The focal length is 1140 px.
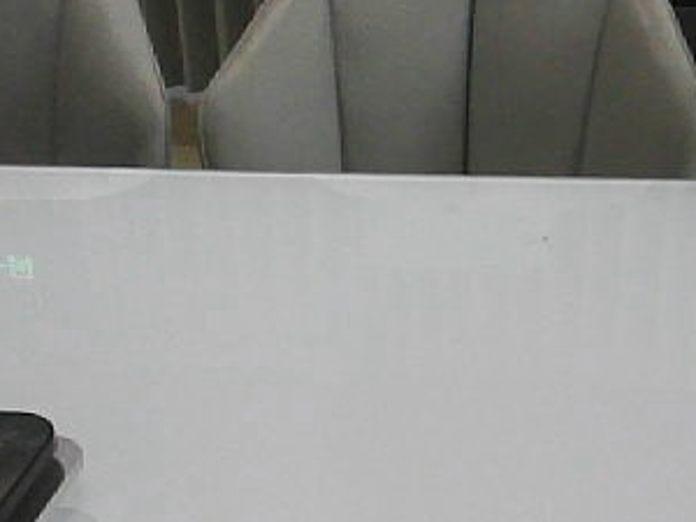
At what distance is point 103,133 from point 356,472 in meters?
0.704

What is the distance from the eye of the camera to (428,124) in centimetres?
116.3

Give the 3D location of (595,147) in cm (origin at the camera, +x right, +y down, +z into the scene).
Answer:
(23.6, -10.9, 108.6)

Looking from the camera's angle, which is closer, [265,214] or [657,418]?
[657,418]

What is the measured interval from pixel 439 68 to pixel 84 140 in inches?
13.88

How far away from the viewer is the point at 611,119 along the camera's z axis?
1068mm

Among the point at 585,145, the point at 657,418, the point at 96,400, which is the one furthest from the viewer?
the point at 585,145

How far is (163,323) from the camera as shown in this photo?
65.0 cm

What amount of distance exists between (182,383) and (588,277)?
0.863ft

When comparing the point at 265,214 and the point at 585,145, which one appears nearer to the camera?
the point at 265,214

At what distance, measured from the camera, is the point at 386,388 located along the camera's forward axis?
566mm

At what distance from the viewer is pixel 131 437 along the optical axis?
530 mm

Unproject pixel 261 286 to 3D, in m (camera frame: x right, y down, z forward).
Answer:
(-0.052, 0.016, 0.697)

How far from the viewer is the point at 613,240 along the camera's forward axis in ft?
2.474

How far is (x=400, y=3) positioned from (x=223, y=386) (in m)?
0.661

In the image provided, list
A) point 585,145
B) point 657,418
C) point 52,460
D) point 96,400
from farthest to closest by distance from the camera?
1. point 585,145
2. point 96,400
3. point 657,418
4. point 52,460

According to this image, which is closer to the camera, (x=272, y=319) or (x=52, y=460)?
(x=52, y=460)

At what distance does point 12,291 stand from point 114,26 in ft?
1.591

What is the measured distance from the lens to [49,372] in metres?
0.595

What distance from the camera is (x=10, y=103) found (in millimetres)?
1194

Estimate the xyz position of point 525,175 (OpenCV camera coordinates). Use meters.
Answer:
(0.177, -0.086, 1.138)

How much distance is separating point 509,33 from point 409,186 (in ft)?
1.070

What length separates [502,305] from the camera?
661mm
